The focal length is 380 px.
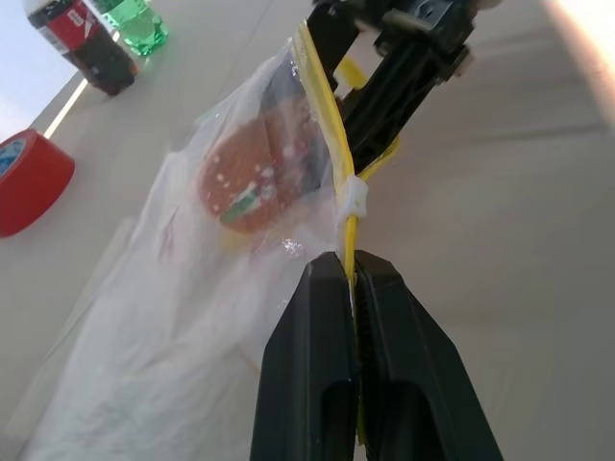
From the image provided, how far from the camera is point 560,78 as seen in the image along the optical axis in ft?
0.64

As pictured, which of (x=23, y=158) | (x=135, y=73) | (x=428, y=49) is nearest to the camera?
(x=428, y=49)

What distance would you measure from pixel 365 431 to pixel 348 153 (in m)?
0.07

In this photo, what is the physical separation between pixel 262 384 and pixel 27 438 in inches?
9.39

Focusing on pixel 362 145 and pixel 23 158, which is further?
pixel 23 158

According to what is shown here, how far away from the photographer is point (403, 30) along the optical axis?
138 mm

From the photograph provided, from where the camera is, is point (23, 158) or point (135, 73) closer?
point (23, 158)

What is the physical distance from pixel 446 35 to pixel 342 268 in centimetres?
9.9

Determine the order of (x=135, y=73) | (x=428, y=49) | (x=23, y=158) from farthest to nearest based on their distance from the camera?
(x=135, y=73) → (x=23, y=158) → (x=428, y=49)

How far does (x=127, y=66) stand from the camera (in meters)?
0.50

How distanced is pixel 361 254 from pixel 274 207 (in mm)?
93

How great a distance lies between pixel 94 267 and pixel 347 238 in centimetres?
26.5

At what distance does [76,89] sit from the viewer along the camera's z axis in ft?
1.99

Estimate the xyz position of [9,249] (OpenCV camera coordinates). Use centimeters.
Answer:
(-32.4, 1.8, 40.4)

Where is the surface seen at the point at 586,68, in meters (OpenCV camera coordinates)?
(0.141, -0.084, 0.190)

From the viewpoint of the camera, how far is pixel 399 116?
146 millimetres

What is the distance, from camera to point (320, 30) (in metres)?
0.16

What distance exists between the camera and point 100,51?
1.547 ft

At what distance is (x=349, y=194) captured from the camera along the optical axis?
0.304 feet

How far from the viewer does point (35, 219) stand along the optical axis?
0.37 metres

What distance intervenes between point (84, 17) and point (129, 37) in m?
0.08

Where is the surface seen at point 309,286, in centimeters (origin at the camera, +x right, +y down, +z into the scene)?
(0.0, 1.0, 7.3)
